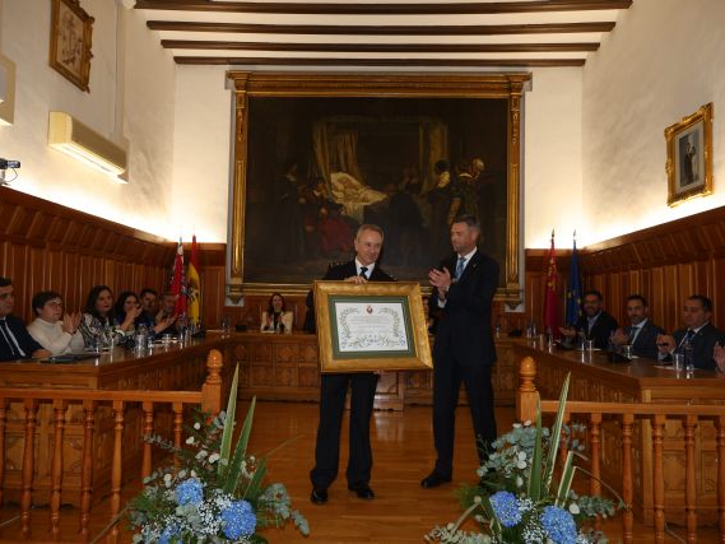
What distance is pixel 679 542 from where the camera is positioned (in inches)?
130

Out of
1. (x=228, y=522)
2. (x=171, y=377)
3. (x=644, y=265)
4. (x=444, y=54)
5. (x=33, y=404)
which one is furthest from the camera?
(x=444, y=54)

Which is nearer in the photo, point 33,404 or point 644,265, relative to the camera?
point 33,404

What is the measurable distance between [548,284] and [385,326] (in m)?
5.87

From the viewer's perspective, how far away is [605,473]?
4.49 m

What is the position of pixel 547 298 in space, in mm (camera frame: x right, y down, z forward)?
(2676, 388, 8996)

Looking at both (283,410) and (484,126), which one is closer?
(283,410)

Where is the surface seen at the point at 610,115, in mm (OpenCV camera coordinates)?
(3367, -2125, 8423)

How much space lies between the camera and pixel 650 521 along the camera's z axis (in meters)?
3.62

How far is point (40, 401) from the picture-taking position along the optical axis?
381cm

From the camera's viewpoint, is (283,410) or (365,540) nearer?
(365,540)

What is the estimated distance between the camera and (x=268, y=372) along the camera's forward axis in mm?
8389

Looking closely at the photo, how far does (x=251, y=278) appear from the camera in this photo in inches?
373

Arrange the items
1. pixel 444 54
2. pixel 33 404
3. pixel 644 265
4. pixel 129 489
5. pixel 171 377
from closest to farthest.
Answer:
pixel 33 404 → pixel 129 489 → pixel 171 377 → pixel 644 265 → pixel 444 54

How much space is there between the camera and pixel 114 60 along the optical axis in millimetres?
7365

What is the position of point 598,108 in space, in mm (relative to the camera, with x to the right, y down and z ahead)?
(3379, -2339, 8908)

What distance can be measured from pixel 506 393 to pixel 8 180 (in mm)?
6342

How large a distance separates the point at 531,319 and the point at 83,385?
23.2 feet

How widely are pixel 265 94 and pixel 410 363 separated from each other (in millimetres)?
7031

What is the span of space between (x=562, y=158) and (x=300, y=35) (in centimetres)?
438

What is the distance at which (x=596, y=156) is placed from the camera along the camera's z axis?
29.3 feet

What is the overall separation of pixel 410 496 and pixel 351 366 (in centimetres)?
114

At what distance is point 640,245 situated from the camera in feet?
23.2
